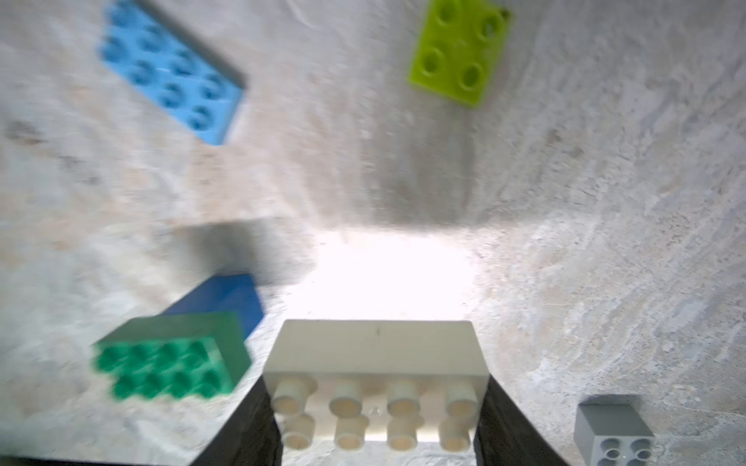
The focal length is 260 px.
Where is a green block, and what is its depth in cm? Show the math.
Pixel: (467, 26)
Edge pixels: (422, 33), (497, 60)
Span in the image = √((497 - 422)² + (60 - 33)²) = 80 px
Actual span ≈ 3.0 cm
Distance = focal length × actual span / span in the image = 260 × 3.0 / 80 = 9.8 cm
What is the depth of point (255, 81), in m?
0.131
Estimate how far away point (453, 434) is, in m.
0.078
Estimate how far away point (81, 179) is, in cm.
16.0
